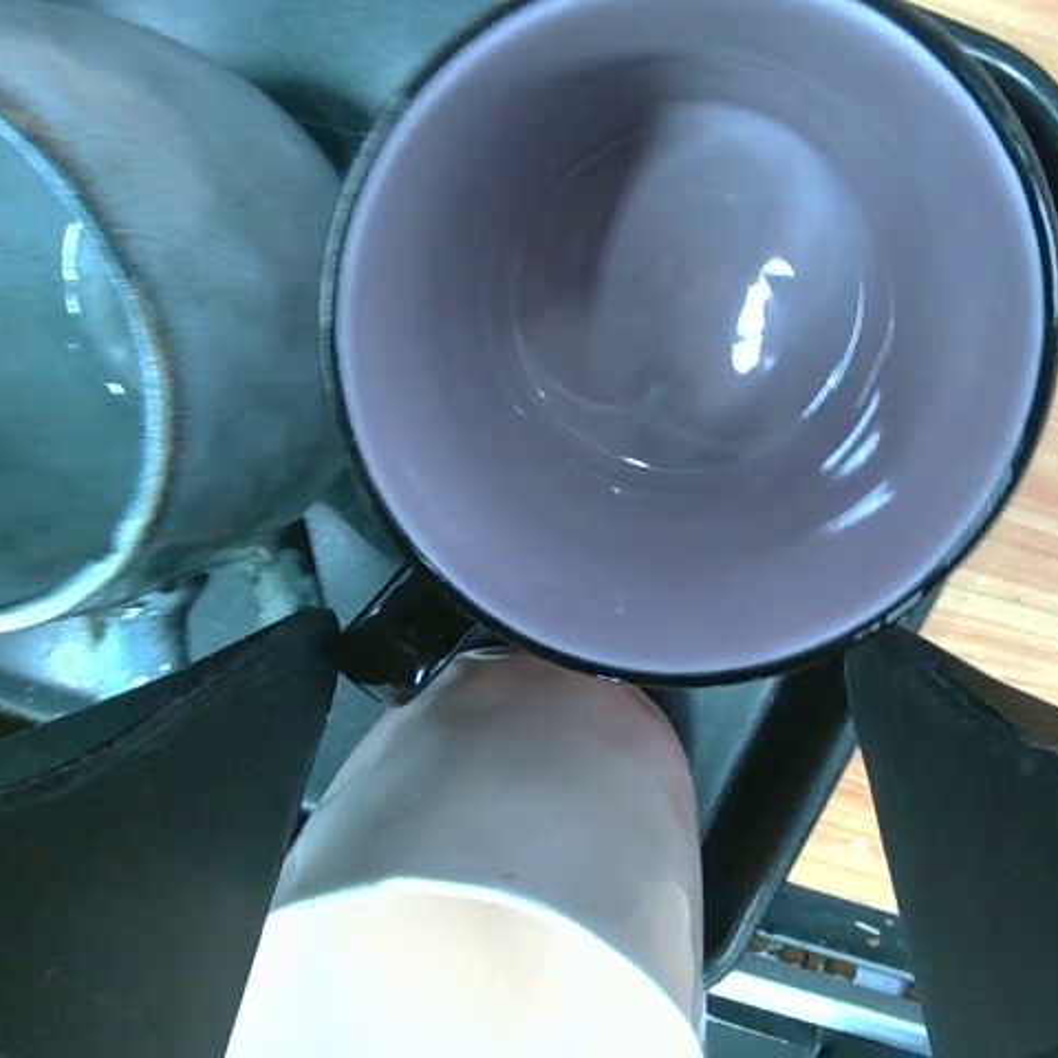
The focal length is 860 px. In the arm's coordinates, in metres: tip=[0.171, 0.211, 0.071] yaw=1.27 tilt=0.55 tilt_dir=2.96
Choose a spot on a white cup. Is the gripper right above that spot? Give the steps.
White cup: pixel (488, 893)
Going straight down, the gripper lands at: (615, 528)
Error right in the picture ≈ -0.012 m
Error up in the picture ≈ -0.028 m
Picture right, in the arm's axes = (cos(yaw), sin(yaw)) = (cos(1.27), sin(1.27)) = (0.296, 0.955)
Picture up, in the arm's axes = (-sin(yaw), cos(yaw)) = (-0.955, 0.296)
Move = error right * picture right + error up * picture up = -0.012 * (0.296, 0.955) + (-0.028) * (-0.955, 0.296) = (0.023, -0.020) m
Target = tip + move = (0.171, 0.211) + (0.023, -0.020) = (0.194, 0.191) m
Distance to move = sqrt(0.023^2 + (-0.020)^2) = 0.030 m
Lined up (within 0.02 m)? 0.030 >= 0.02, so no
